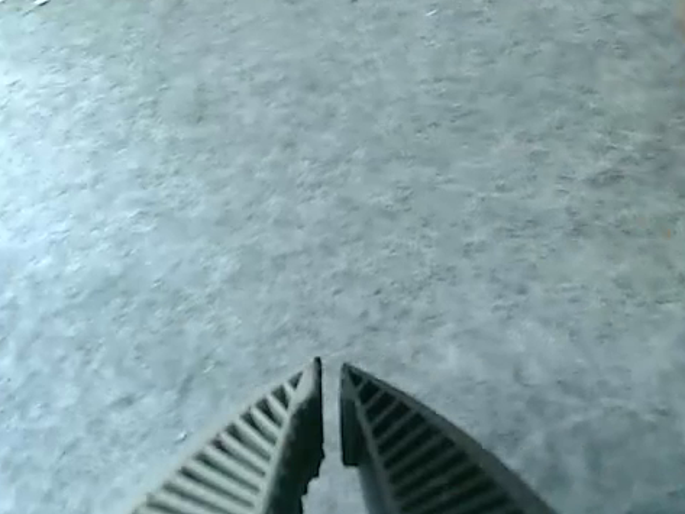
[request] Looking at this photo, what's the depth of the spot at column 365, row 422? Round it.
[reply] It's 11 cm away.
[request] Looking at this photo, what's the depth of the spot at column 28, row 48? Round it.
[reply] It's 40 cm away.
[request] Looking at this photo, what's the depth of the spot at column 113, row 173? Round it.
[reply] It's 31 cm away.
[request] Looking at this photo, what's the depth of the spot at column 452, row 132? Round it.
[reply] It's 26 cm away.
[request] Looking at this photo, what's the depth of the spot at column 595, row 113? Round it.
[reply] It's 25 cm away.
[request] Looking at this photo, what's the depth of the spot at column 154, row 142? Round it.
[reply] It's 31 cm away.
